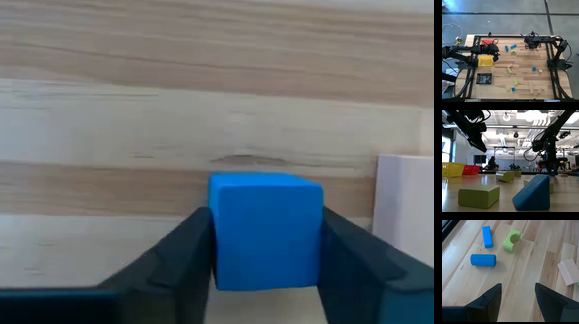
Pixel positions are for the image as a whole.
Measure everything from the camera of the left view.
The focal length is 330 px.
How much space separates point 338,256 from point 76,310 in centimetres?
6.0

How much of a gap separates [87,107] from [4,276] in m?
0.064

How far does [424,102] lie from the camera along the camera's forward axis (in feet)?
0.420

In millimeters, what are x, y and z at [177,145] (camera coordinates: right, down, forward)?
(-14, -6, 117)

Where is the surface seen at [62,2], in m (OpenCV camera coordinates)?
(-0.051, -0.053, 0.110)

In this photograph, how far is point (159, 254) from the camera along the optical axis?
72 millimetres

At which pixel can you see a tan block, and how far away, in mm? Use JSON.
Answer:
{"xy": [422, 212], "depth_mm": 120}

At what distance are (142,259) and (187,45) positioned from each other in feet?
0.250

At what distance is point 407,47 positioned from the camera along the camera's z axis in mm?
125

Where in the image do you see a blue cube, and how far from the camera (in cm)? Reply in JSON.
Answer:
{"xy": [266, 230], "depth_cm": 9.1}

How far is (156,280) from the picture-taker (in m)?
0.061

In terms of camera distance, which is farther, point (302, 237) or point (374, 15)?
point (374, 15)

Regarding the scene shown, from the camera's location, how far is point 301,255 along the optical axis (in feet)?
0.301

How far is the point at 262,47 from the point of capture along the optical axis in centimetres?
11.8

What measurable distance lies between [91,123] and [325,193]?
89mm

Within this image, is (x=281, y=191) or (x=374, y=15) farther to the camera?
(x=374, y=15)

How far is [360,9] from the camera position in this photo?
122mm

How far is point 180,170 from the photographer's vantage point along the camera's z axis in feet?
0.388
